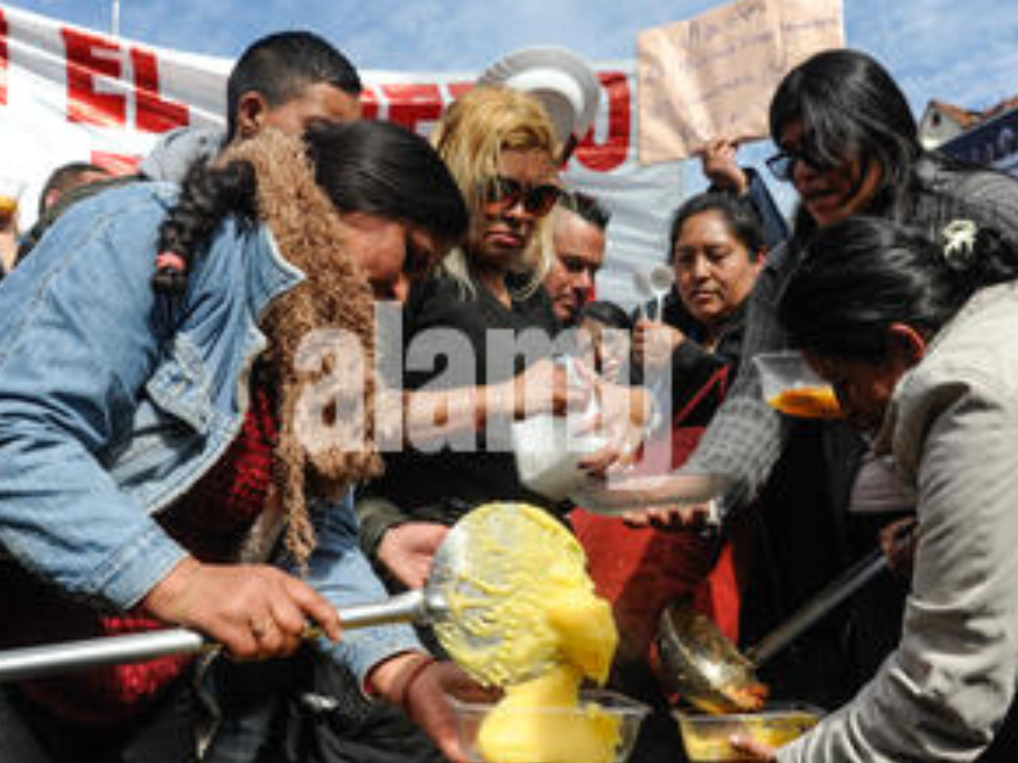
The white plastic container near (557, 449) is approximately 4.9 inches in width.
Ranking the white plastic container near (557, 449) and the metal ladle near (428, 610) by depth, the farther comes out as the white plastic container.
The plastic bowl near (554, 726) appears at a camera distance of 39.8 inches.
